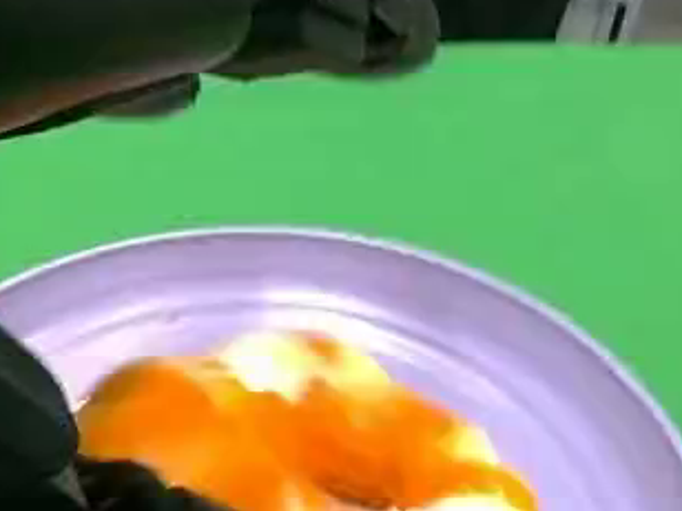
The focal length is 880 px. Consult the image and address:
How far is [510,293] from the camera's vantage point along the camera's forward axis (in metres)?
0.249

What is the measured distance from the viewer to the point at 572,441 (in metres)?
0.222

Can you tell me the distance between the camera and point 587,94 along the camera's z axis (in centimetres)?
44.0

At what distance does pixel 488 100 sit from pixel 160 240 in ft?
0.714

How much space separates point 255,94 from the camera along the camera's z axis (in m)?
0.416

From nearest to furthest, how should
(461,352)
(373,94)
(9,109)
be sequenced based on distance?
1. (9,109)
2. (461,352)
3. (373,94)

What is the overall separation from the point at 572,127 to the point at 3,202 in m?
0.249

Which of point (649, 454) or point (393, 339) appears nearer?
point (649, 454)

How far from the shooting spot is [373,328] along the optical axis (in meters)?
0.259

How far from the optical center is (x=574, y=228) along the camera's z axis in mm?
333

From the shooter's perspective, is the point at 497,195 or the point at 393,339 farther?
the point at 497,195

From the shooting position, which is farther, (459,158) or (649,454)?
(459,158)

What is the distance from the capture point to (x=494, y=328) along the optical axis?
0.249 metres

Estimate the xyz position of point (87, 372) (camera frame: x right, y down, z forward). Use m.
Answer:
(-0.070, 0.032, 0.235)

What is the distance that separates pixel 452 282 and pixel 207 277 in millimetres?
73

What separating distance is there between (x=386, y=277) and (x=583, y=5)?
0.767m

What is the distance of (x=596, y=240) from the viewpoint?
32.7 centimetres

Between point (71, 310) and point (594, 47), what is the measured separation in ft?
1.162

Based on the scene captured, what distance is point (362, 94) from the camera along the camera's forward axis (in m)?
0.423

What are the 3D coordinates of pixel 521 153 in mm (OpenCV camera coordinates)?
(76, -43, 381)

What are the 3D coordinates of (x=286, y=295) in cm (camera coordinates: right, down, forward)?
(-1.7, 1.2, 26.5)

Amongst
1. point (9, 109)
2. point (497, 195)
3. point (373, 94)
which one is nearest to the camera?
point (9, 109)

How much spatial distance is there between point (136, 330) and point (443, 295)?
0.295 feet
